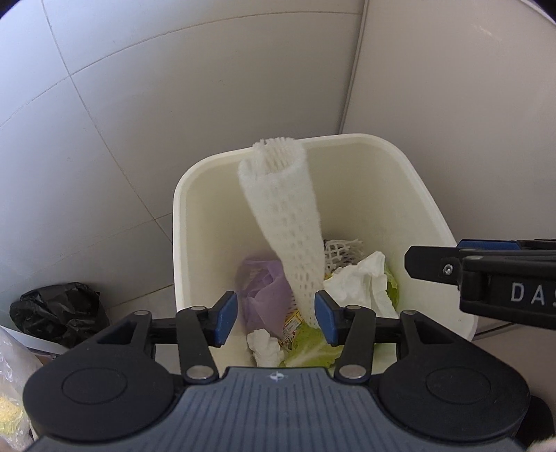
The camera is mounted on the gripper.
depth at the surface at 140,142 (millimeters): 292
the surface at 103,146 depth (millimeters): 264
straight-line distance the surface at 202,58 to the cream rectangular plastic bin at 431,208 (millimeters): 293
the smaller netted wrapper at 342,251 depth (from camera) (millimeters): 340
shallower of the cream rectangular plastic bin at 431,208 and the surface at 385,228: cream rectangular plastic bin at 431,208
